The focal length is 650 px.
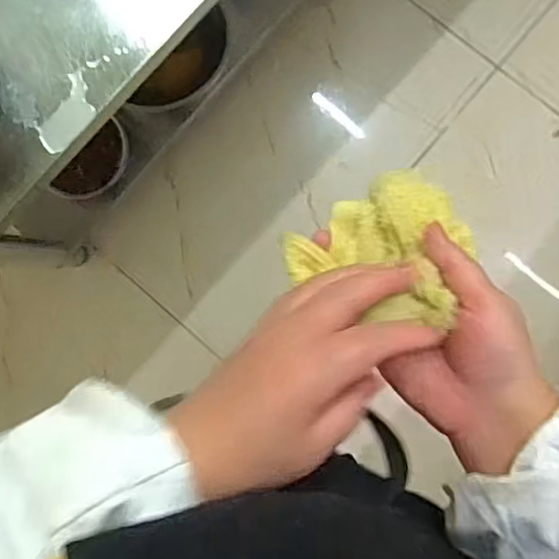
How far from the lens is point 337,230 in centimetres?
41.6

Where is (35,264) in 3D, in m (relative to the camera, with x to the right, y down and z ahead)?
(-0.481, -0.029, 1.237)

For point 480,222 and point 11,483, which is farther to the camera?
point 480,222

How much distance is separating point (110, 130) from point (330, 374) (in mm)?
806

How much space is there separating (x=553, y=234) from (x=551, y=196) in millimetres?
73

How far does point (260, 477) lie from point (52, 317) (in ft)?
3.47

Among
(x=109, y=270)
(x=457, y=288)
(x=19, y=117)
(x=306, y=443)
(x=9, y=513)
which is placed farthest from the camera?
(x=109, y=270)

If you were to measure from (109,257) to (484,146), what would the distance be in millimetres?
770

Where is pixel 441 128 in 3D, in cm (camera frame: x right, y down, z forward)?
(31.4, -30.4, 131.5)

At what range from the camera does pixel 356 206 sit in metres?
0.41

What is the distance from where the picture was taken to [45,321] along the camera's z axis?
1285 mm

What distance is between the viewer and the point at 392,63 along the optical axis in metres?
1.30

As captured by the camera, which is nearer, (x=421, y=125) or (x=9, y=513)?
(x=9, y=513)

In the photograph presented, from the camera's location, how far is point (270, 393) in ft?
1.08

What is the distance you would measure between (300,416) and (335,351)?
37 mm

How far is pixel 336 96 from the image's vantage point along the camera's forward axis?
51.03 inches

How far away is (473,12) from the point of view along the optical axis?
131.3cm

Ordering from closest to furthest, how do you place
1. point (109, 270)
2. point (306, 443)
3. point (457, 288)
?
1. point (306, 443)
2. point (457, 288)
3. point (109, 270)

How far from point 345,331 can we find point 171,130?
85.3cm

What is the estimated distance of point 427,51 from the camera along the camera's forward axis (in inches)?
51.50

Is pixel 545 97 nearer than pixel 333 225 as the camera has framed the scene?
No

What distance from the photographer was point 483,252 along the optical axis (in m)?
1.35

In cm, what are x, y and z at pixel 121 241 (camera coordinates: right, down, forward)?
(-31.1, -7.5, 124.4)
